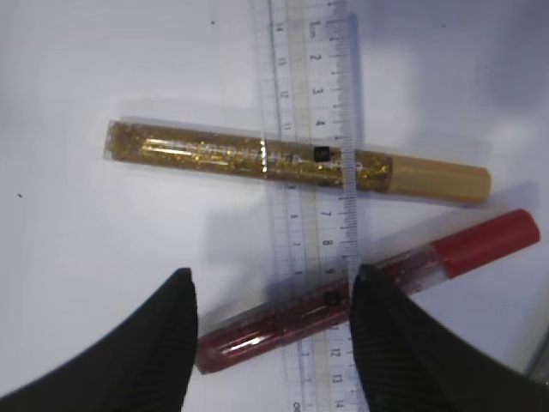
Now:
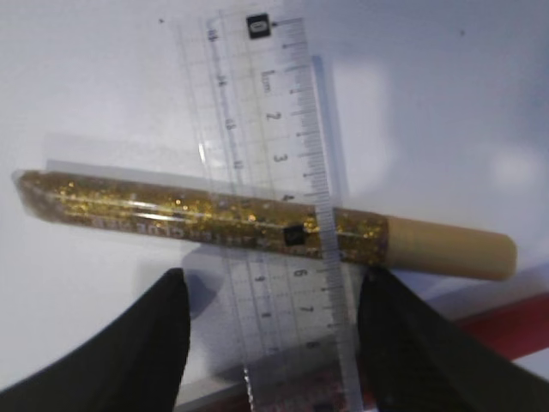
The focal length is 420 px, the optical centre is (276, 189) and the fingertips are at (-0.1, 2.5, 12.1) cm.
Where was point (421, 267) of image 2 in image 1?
[418, 195]
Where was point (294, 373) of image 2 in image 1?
[312, 289]
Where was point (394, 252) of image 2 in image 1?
[398, 184]
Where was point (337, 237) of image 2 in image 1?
[355, 172]
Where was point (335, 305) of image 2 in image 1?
[349, 226]
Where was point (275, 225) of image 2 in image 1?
[309, 161]
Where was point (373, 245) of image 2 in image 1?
[382, 178]
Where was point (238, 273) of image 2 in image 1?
[277, 203]
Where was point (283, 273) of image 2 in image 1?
[314, 201]
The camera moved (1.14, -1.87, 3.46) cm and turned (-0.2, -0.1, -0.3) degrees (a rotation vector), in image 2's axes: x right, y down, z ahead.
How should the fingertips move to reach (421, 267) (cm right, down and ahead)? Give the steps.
In image 1: (418, 195)
Lens distortion: small
Corrected for the turn = (418, 195) rotated by (0.2, 0.1, 0.3) degrees = (419, 194)
Parallax in y = 194 − 267 = -73 px
Pixels from centre = 194 − 189 = 5 px
Depth = (focal length × move down − pixels from centre × move ahead) / parallax = (420 × (-1.87) − 5 × 3.46) / (-73) = (-785.4 − 17.3) / (-73) = -802.7 / (-73) = 11.0 cm
Right of the camera = (x − centre x) × depth / focal length = (421 − 276) × 11.0 / 420 = 3.8 cm
Down from the camera = (y − centre y) × depth / focal length = (267 − 189) × 11.0 / 420 = 2.0 cm
From the fingertips = (right, down, depth) − fingertips = (3.8, 2.0, 11.0) − (-0.1, 2.5, 12.1) = (3.9, -0.5, -1.1) cm
Between the fingers? maybe
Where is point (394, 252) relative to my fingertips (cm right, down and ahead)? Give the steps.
In image 1: (398, 184)
Lens distortion: small
Corrected for the turn = (398, 184) rotated by (0.2, 0.1, 0.3) degrees = (399, 183)
Parallax in y = 183 − 252 = -69 px
Pixels from centre = 183 − 189 = -6 px
Depth = (focal length × move down − pixels from centre × move ahead) / parallax = (420 × (-1.87) − (-6) × 3.46) / (-69) = (-785.4 − (-20.76)) / (-69) = -764.64 / (-69) = 11.1 cm
Right of the camera = (x − centre x) × depth / focal length = (394 − 276) × 11.1 / 420 = 3.1 cm
Down from the camera = (y − centre y) × depth / focal length = (252 − 189) × 11.1 / 420 = 1.7 cm
From the fingertips = (right, down, depth) − fingertips = (3.1, 1.7, 11.1) − (-0.1, 2.5, 12.1) = (3.2, -0.8, -1.0) cm
Between the fingers? maybe
